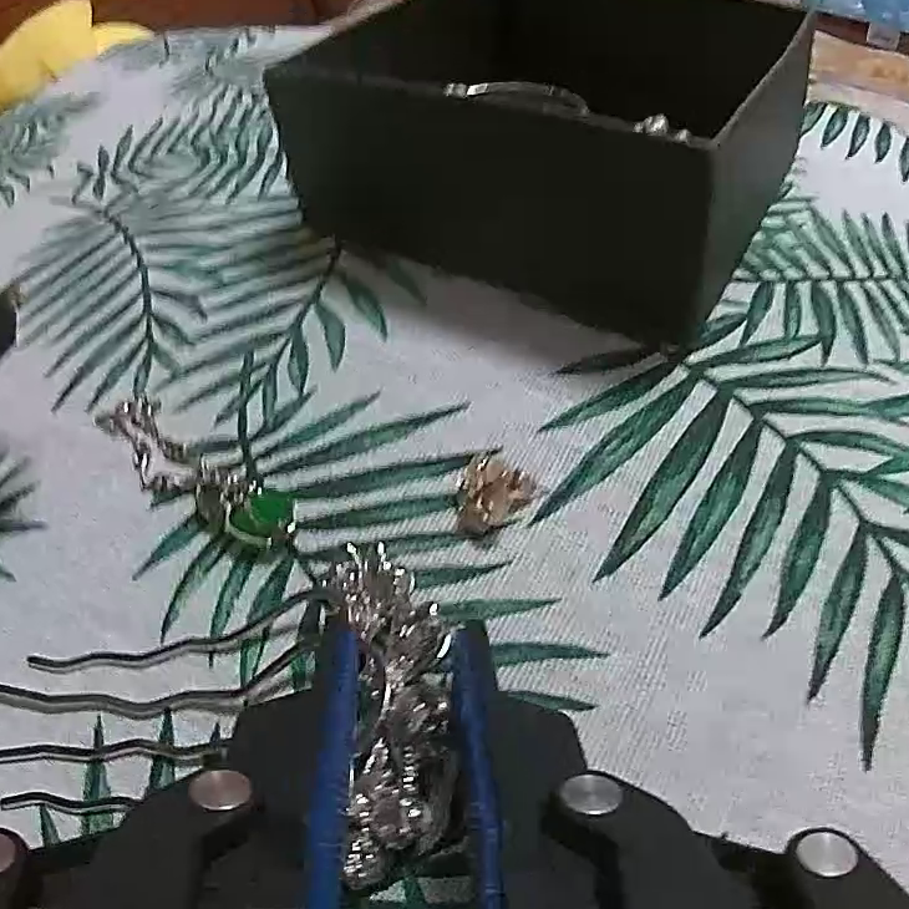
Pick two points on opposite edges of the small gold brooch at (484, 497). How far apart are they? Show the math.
Real span ≈ 1.7 cm
Endpoints: (457, 525), (515, 467)
Span in pixels = √((515 − 457)² + (525 − 467)²) = 82 px
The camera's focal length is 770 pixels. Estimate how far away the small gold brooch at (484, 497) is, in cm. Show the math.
Distance from the camera = focal length × real span ÷ span in pixels = 770 × 1.7 ÷ 82 = 16.0 cm
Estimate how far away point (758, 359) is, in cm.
17.5
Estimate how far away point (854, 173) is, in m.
0.228
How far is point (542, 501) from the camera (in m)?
0.157
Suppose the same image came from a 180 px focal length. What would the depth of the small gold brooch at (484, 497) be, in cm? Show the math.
Distance from the camera = focal length × real span ÷ span in pixels = 180 × 1.7 ÷ 82 = 3.7 cm
